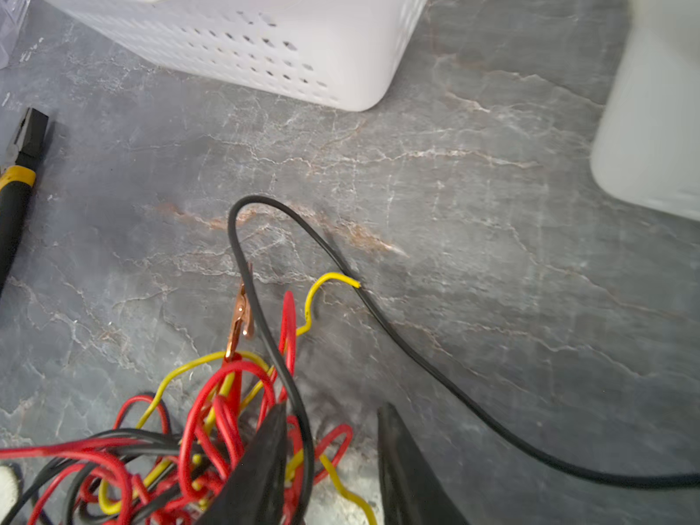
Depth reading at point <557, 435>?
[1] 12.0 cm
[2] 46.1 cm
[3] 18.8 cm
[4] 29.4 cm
1
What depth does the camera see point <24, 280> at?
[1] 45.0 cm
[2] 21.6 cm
2
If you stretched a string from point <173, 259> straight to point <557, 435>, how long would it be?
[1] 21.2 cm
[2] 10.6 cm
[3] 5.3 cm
1
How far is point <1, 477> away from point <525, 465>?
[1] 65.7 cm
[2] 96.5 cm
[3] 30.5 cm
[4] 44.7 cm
3
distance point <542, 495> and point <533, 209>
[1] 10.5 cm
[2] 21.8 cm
1
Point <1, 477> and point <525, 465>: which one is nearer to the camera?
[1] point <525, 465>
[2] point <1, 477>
1
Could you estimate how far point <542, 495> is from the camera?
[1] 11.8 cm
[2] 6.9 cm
1
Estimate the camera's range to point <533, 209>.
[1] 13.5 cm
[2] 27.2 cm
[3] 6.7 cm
1
